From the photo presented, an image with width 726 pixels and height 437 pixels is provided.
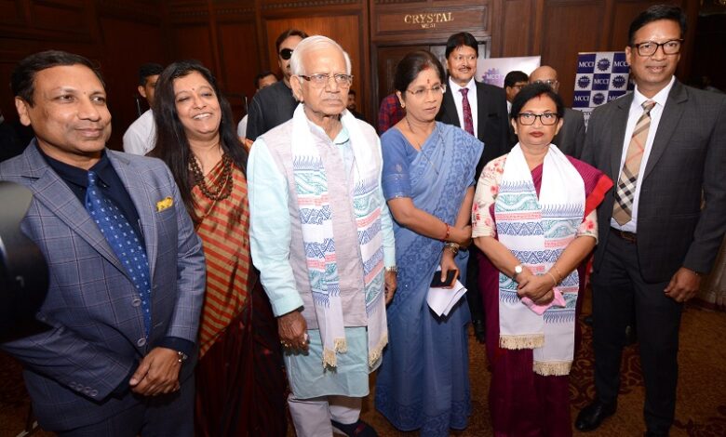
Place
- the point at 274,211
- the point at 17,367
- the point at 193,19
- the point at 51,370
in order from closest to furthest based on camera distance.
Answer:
the point at 51,370, the point at 274,211, the point at 17,367, the point at 193,19

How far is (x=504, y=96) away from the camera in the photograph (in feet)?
9.11

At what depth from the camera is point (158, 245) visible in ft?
4.09

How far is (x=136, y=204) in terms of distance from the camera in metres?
1.23

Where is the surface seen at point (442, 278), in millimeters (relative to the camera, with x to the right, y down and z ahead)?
(358, 270, 1805)

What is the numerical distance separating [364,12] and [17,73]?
5.16 meters

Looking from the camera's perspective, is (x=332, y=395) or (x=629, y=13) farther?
(x=629, y=13)

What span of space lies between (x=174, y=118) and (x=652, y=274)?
2082mm

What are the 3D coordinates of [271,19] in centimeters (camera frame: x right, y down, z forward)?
(-132, -287, 578)

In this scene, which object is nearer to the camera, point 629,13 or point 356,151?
point 356,151

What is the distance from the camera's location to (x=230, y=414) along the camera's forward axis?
165 centimetres

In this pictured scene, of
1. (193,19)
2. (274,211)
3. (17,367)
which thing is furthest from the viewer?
(193,19)

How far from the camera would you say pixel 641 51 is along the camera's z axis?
5.41ft

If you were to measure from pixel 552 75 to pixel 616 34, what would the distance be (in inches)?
106

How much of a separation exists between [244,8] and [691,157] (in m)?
5.92

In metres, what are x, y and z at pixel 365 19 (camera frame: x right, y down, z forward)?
(0.03, -2.76, 5.55)

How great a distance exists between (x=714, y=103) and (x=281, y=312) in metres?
1.89

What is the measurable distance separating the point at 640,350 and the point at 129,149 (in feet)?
10.3

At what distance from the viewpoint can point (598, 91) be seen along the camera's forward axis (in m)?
4.78

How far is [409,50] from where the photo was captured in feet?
18.1

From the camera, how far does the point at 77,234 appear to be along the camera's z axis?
42.7 inches

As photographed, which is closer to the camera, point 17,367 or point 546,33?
point 17,367

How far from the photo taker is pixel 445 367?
6.07 ft
